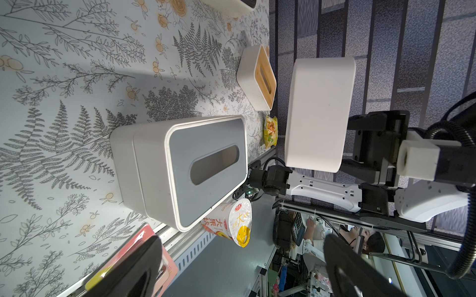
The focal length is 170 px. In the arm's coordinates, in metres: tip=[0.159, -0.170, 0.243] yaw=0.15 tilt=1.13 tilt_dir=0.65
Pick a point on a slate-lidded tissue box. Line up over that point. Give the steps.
Slate-lidded tissue box: pixel (181, 143)
Spot straight below the gripper: (77, 190)
Gap right in the picture ≈ 0.051 m
Gap up in the picture ≈ 0.053 m
Picture right, in the arm's axes = (cos(yaw), sin(yaw)) = (cos(0.15), sin(0.15)) = (0.989, 0.149)
Picture up, in the arm's axes = (-sin(yaw), cos(yaw)) = (-0.149, 0.989)
Move = gap right * picture right + gap up * picture up = 0.051 * (0.989, 0.149) + 0.053 * (-0.149, 0.989) = (0.043, 0.060) m
New position = tip + move = (0.159, -0.170) + (0.043, 0.060) = (0.202, -0.110) m
Distance to move = sqrt(0.043^2 + 0.060^2) = 0.074 m
Lined up already (within 0.02 m)? 0.074 >= 0.02, so no
